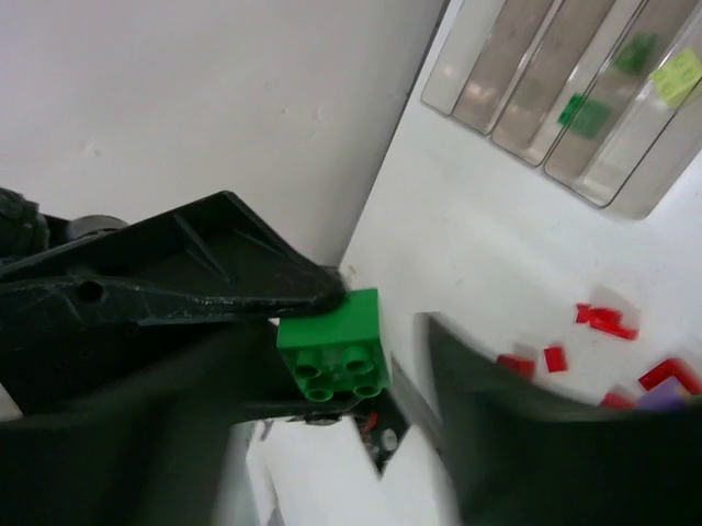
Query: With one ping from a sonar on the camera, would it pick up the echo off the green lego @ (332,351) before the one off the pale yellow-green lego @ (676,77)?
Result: yes
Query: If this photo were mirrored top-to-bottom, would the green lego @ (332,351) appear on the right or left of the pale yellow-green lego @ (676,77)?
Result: left
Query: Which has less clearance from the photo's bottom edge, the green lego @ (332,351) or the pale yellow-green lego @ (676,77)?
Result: the green lego
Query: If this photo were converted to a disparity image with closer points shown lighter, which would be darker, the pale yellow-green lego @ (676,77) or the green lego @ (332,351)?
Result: the pale yellow-green lego
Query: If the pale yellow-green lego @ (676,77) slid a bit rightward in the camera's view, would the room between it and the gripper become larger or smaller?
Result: larger
